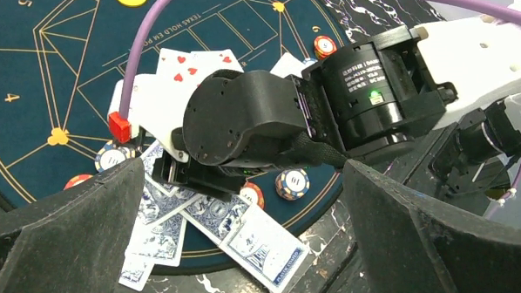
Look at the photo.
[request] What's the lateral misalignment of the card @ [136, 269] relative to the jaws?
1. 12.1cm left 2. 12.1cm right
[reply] 1
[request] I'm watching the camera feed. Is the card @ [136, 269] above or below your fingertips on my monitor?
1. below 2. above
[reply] 1
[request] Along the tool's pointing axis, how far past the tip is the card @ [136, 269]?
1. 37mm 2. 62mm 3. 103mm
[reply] 1
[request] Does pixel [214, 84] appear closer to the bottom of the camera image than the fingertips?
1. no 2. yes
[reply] 1
